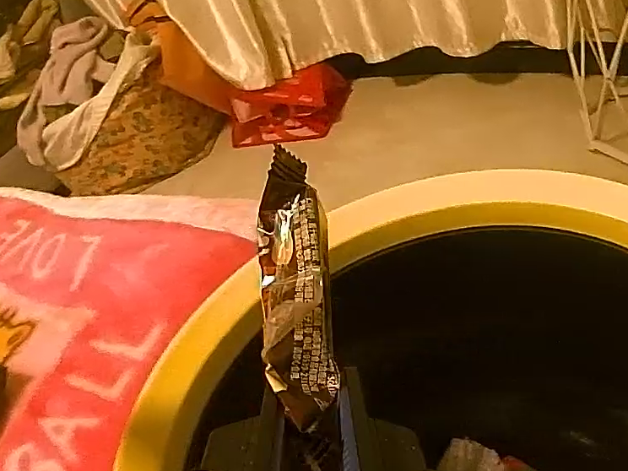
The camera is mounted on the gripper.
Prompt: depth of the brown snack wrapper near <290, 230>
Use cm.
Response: Approximately 12.6 cm.

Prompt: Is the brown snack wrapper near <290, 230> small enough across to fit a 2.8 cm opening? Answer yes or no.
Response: Yes.

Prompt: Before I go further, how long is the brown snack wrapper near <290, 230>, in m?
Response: It comes to about 0.080 m.

